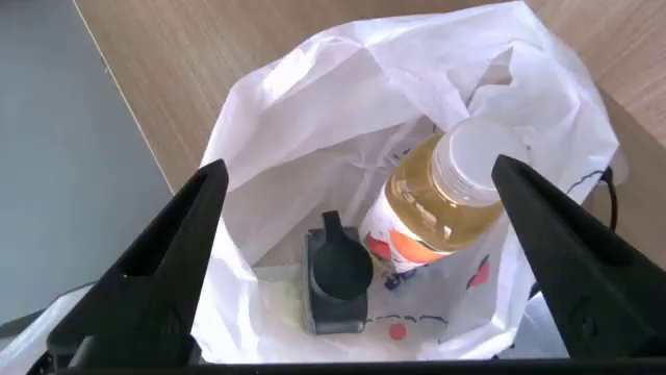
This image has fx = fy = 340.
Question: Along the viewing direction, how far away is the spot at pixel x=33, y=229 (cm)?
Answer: About 90.8 cm.

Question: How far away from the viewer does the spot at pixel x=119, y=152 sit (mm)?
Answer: Around 1025 mm.

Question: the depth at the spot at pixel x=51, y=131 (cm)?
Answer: Close to 102.7 cm.

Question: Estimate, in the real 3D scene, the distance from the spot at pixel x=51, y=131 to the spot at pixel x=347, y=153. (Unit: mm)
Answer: It's about 1126 mm.

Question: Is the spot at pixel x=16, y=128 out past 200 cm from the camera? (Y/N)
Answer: N

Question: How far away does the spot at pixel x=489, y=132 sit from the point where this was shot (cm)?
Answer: Roughly 16.0 cm.

